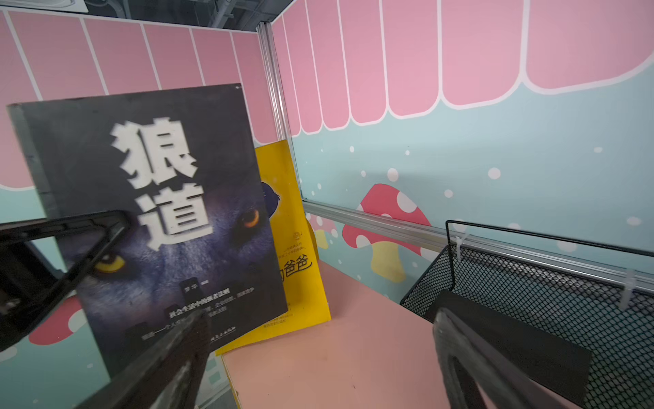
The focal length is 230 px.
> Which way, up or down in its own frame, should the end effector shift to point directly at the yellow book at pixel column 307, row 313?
down
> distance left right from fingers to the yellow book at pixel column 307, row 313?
left: 0.015 m
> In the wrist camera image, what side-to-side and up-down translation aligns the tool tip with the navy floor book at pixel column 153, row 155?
left: 0.129 m; up: 0.034 m
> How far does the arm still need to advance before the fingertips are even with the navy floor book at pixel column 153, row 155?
0.112 m
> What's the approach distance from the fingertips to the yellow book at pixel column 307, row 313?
0.131 m
